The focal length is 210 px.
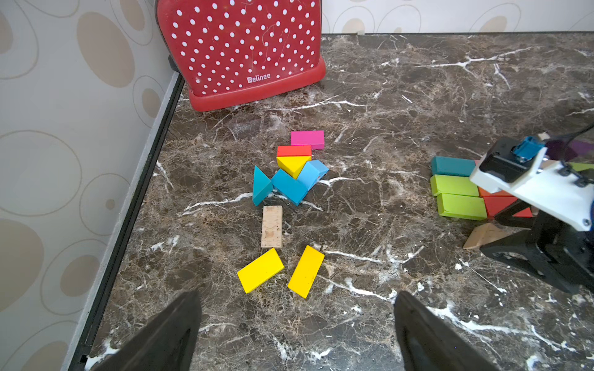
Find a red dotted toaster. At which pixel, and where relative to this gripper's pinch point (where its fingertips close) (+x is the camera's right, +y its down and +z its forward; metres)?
(244, 48), offset (-0.080, -0.257, 0.238)

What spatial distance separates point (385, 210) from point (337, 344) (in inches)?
7.44

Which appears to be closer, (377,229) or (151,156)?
(377,229)

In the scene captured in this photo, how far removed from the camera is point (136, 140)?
0.429 meters

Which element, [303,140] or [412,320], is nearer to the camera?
[412,320]

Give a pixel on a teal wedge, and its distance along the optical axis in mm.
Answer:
(260,186), 324 mm

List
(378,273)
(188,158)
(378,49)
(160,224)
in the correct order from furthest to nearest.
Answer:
(378,49) > (188,158) > (160,224) > (378,273)

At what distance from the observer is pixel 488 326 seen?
0.865ft

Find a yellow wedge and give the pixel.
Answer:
(290, 165)

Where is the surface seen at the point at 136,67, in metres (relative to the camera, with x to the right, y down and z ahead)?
(-0.324, -0.226, 0.424)

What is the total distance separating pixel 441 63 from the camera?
1.467 feet

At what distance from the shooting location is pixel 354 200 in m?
0.337

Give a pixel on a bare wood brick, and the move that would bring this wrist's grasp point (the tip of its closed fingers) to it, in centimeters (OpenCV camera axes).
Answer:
(272,227), offset (-3.3, 0.9, 21.8)

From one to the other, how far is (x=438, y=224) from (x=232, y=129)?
0.387 m

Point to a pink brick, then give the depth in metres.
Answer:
[307,139], 0.372 metres

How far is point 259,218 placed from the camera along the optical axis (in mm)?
335

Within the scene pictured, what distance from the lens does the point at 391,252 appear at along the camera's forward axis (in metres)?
0.304

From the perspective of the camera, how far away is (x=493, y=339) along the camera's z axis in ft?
0.848

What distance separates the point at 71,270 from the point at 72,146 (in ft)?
0.585

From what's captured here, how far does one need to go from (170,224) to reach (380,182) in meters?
0.351

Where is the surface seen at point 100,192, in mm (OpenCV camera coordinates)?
(-335, 11, 358)

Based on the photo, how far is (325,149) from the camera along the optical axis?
1.242ft
